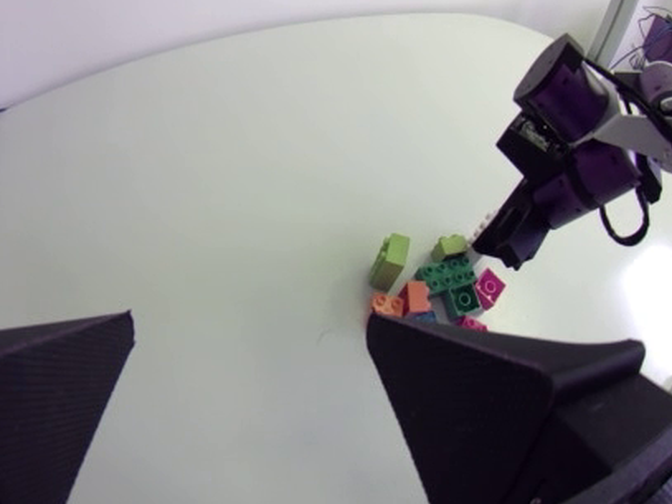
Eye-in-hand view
Relative to the camera, the point at (x=324, y=91) sits at a depth of 53.2 cm.
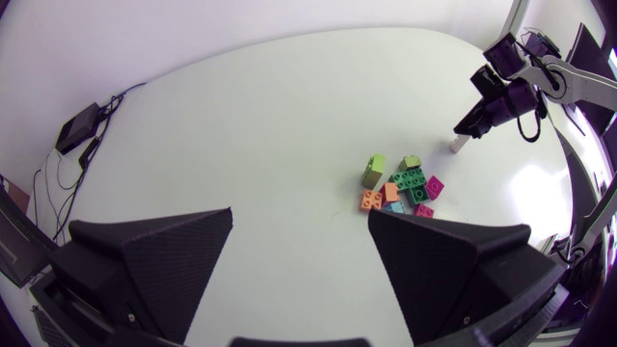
Relative to the camera, the point at (x=385, y=249) sits at a depth of 9.4 cm.
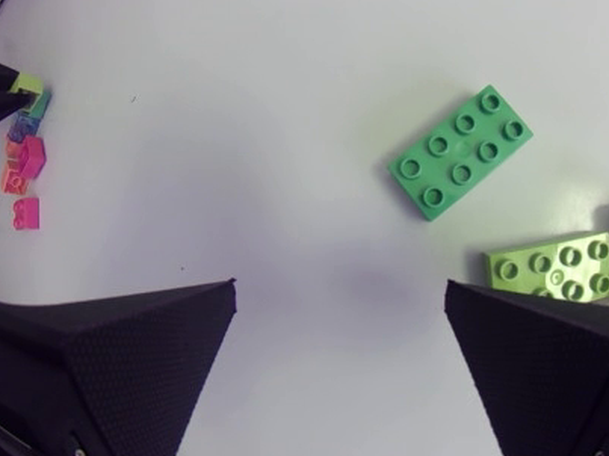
Relative to the camera, the point at (x=411, y=304) sits at a depth of 16.0 cm.
